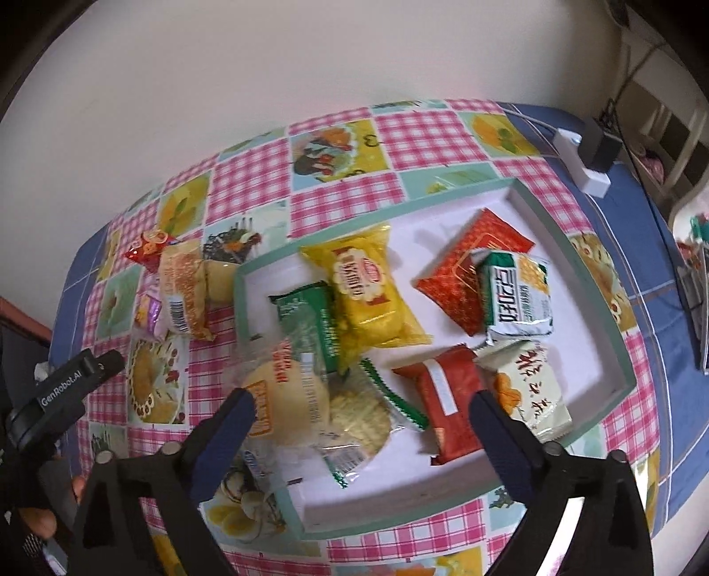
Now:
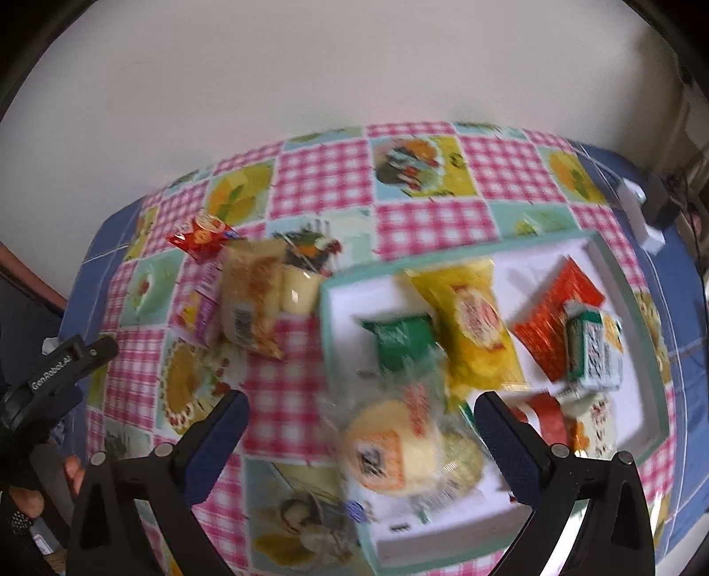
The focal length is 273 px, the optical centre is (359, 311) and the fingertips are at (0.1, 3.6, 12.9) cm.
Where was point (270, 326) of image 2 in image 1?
[201, 314]
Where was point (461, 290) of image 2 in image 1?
[342, 253]
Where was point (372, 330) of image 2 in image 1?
[275, 303]
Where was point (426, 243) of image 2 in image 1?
[334, 221]
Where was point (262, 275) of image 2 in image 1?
[186, 270]
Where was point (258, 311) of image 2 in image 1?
[188, 302]
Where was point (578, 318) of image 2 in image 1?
[484, 264]
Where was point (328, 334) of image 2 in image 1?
[240, 312]
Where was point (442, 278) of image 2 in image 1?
[327, 246]
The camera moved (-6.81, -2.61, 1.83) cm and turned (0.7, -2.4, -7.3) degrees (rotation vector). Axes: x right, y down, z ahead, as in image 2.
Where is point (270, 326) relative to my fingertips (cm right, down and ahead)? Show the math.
Same point in image 1: (201, 314)
Lens distortion: too large to triangulate
Depth by eye ≈ 21.8 cm
Right of the camera ≈ -7.4 cm
Down from the camera ≈ 1.2 cm
From the fingertips = (right, down, depth) - fingertips = (-7.4, 1.2, 21.8) - (0.1, 3.6, 12.9) = (-7.5, -2.4, 8.9) cm
If I closed now, would that point be between the fingertips? no
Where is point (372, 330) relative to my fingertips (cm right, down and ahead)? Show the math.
Same point in image 1: (275, 303)
Lens distortion: small
Without the rotation = (275, 303) rotated by (-0.7, 2.4, 7.3) degrees = (289, 297)
Disparity in x = 289 - 372 = -83 px
Pixels from centre = 289 - 359 = -70 px
Depth = (focal length · move right - pixels from centre · move ahead) / disparity = (273 · (-6.81) - (-70) · 1.83) / (-83) = (-1859.13 - (-128.1)) / (-83) = -1731.03 / (-83) = 20.9 cm
Right of the camera = (x - centre x) · depth / focal length = (372 - 359) · 20.9 / 273 = 1.0 cm
Down from the camera = (y - centre y) · depth / focal length = (330 - 311) · 20.9 / 273 = 1.5 cm
From the fingertips = (right, down, depth) - fingertips = (1.0, 1.5, 20.9) - (0.1, 3.6, 12.9) = (0.9, -2.1, 8.0) cm
If I closed now, would that point be between the fingertips? no
